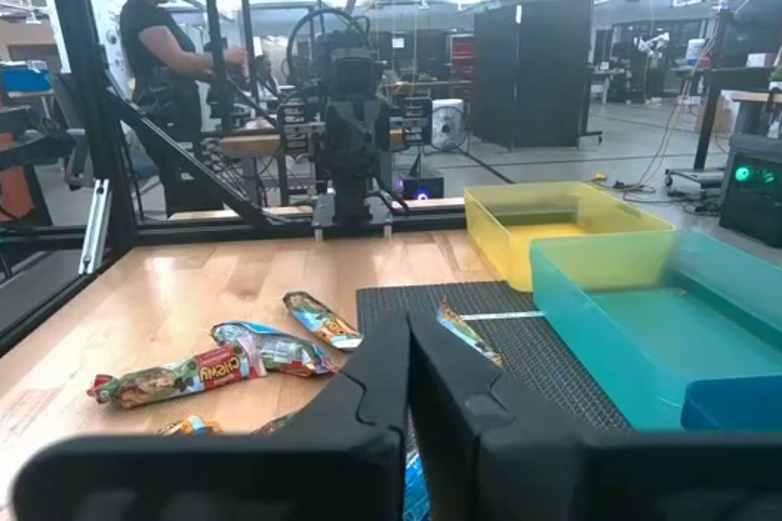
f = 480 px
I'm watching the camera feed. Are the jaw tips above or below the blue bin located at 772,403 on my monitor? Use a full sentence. In the photo, the jaw tips are above the blue bin located at 772,403.
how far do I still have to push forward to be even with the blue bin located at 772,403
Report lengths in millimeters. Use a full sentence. Moving straight along its axis, the tool tip reaches the level of the blue bin located at 772,403 after 132 mm.
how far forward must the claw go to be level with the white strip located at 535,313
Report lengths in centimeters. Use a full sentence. Along where the gripper points, the separation between its tips and the white strip located at 535,313 is 34.9 cm.
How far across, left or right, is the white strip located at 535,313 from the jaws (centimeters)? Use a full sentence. To line the gripper up with the white strip located at 535,313, it needs to move 16.3 cm right.
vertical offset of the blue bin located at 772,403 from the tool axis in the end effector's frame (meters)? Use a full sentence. The up/down offset of the blue bin located at 772,403 from the tool axis, in the gripper frame, is 0.123 m down.
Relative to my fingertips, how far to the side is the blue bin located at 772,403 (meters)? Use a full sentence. The off-center distance of the blue bin located at 772,403 from the gripper centerline is 0.225 m right.
